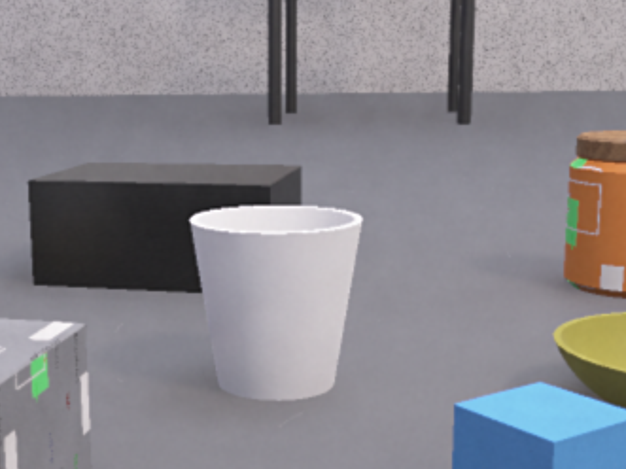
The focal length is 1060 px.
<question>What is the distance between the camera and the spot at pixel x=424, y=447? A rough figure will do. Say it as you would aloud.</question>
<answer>forty-three centimetres</answer>
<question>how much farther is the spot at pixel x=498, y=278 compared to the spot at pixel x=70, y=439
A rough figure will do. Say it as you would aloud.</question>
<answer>forty centimetres</answer>
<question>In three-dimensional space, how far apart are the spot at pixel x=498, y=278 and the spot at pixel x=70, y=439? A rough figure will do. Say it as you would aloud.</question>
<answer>forty-five centimetres</answer>
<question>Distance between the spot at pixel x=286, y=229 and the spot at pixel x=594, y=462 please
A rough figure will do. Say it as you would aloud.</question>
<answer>twenty-three centimetres</answer>
